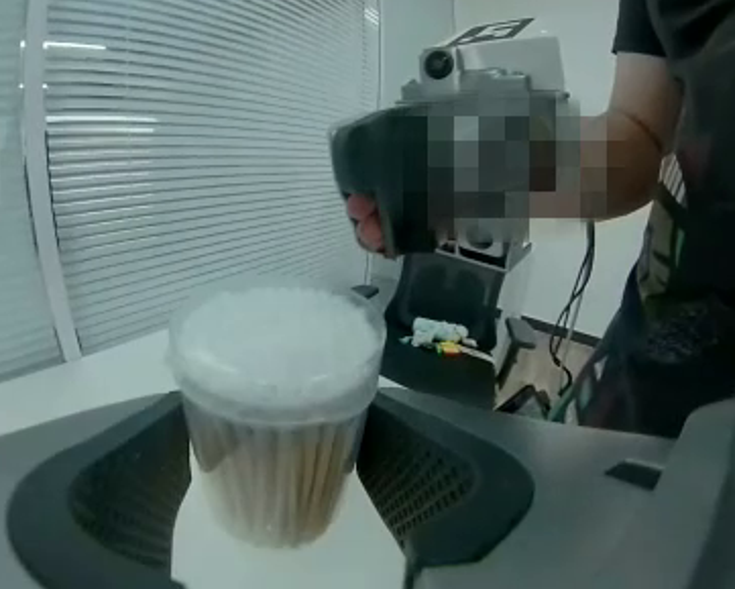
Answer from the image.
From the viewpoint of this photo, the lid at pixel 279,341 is 68mm away.
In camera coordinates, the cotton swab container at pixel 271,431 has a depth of 61mm.
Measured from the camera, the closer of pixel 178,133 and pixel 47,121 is pixel 47,121.
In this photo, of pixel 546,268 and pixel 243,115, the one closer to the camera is pixel 243,115.
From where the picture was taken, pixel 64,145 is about 291mm away.
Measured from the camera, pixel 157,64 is 374mm away.
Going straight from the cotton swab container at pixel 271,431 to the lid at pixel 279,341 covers 20mm.
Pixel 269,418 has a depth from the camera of 59mm.
